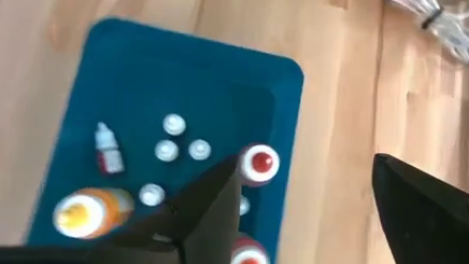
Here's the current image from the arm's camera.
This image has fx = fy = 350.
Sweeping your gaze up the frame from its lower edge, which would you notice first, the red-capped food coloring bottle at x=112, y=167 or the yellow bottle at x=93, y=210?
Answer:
the yellow bottle
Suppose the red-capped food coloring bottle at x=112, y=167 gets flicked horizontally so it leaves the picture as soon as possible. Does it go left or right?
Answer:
left
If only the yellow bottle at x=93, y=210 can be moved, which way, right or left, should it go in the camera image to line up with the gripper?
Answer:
right
